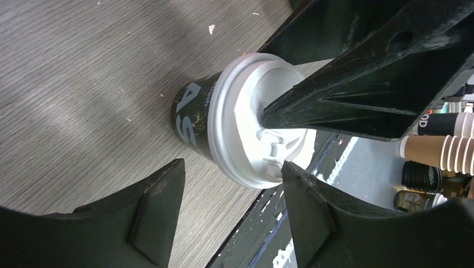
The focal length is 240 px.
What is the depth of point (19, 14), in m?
0.145
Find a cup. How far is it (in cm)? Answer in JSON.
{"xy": [219, 103], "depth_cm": 13.6}
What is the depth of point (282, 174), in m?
0.147
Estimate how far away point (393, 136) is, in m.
0.134
